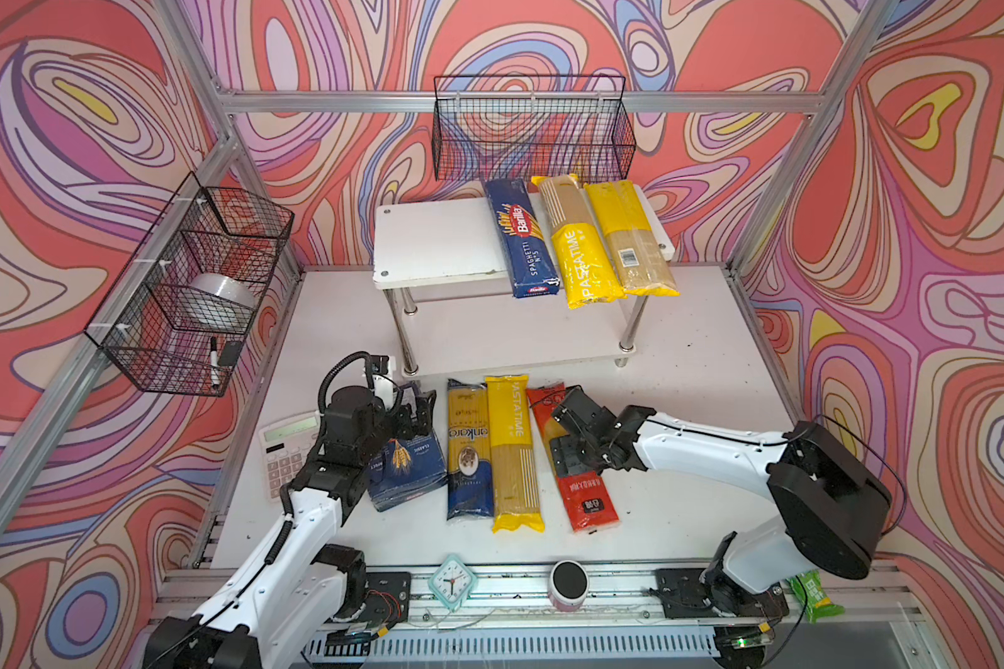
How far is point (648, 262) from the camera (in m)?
0.723
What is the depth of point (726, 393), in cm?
100.0
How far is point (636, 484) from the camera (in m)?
0.871
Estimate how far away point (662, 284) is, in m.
0.698
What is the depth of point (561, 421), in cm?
71.8
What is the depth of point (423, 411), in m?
0.757
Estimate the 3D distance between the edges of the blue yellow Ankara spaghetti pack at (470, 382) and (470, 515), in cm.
26.5
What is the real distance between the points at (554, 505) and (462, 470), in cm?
17.9
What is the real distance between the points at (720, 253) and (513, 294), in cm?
84.1
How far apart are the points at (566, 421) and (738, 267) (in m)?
0.838
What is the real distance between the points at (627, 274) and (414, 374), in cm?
47.8
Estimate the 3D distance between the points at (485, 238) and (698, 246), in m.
0.730
